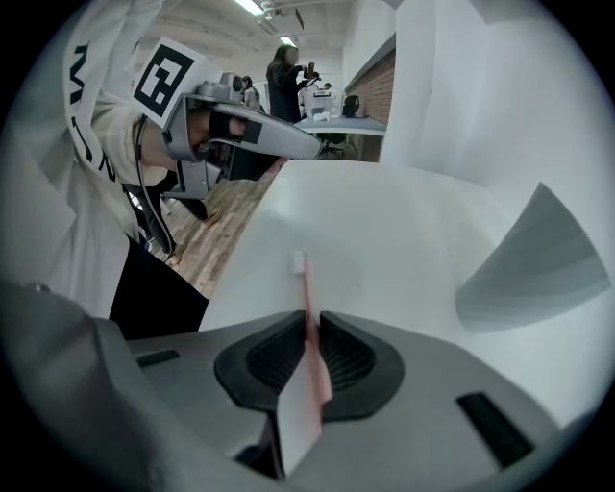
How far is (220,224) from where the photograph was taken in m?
1.37

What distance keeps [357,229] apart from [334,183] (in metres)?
0.11

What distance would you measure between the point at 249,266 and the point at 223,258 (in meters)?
1.20

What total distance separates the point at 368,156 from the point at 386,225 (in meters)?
1.82

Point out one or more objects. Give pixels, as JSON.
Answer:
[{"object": "toothbrush", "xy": [307, 322]}]

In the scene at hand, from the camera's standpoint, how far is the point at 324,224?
17.8 cm

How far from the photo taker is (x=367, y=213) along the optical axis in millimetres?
187

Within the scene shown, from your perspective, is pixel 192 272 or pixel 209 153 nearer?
pixel 209 153

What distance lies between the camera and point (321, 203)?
0.21 metres

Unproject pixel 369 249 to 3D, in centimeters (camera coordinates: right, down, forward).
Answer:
(6.3, 0.8, 15.0)

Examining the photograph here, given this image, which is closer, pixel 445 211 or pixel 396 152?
pixel 445 211

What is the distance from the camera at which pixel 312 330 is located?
0.10 meters

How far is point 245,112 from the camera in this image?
86 millimetres

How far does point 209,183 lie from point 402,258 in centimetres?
22.5

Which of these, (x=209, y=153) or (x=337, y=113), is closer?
(x=209, y=153)

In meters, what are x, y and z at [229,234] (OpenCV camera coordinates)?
(-0.785, -0.067, 1.274)

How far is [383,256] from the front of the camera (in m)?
0.14

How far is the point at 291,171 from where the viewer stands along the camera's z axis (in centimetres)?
27.4
